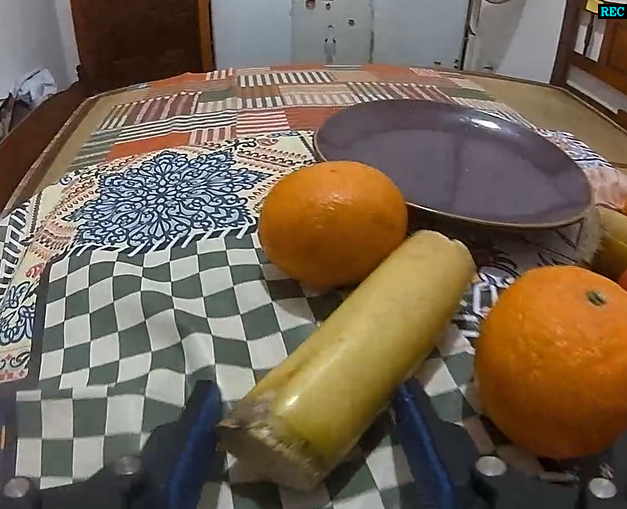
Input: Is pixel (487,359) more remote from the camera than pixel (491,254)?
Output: No.
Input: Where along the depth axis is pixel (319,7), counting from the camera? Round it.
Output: 151 cm.
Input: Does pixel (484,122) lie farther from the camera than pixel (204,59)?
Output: No.
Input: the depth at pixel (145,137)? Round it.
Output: 80 cm.
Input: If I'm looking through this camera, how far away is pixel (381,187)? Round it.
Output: 16 cm.
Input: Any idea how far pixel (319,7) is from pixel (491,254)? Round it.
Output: 172 cm.
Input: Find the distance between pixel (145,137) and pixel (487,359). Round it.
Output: 86 cm.
